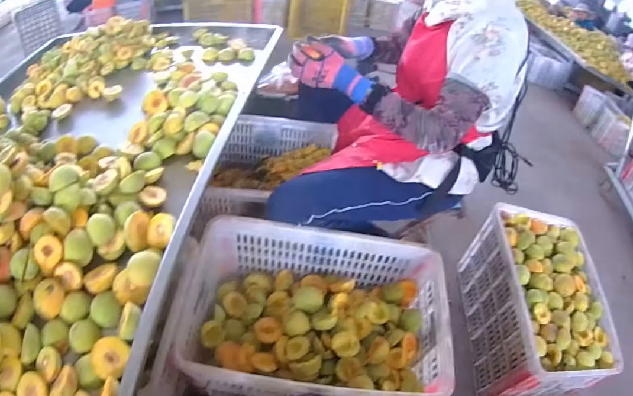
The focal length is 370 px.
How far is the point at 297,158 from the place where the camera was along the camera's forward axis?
1166mm

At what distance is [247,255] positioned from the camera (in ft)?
2.875

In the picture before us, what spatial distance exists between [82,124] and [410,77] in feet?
2.924

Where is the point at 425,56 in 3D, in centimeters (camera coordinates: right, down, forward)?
(23.4, -31.5, 72.9)

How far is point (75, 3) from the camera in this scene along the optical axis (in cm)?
228.7

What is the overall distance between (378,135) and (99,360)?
2.472 ft

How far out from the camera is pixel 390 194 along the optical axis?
82.2 cm

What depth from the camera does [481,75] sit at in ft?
1.976

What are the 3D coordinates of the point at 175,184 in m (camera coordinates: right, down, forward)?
(-0.282, -0.033, 0.699)

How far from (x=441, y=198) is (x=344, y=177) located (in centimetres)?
23.9

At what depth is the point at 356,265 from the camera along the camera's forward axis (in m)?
0.856

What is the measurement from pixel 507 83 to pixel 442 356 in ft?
1.793

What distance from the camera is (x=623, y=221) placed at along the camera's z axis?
1437 millimetres

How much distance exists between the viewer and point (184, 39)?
53.52 inches

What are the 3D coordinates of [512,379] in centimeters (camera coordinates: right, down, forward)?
(47.8, 40.9, 69.7)

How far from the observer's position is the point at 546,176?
6.603 feet

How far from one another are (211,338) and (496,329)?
0.714 meters
